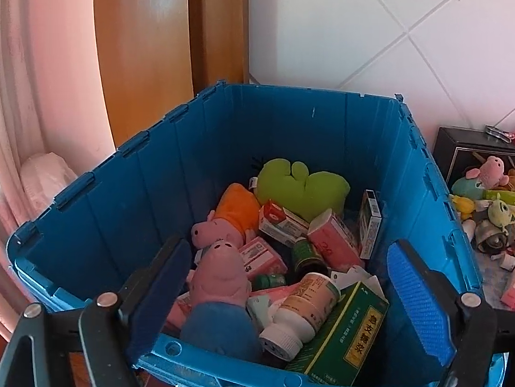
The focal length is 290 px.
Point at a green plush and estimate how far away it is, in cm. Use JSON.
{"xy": [301, 193], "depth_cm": 58.9}
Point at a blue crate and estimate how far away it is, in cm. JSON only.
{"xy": [106, 227], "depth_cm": 29.1}
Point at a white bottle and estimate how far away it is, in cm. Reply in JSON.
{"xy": [304, 312], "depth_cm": 27.0}
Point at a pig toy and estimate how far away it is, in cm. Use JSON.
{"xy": [491, 174], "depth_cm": 61.0}
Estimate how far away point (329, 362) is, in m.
0.227
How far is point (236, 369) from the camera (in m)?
0.121
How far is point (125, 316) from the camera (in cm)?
6.3
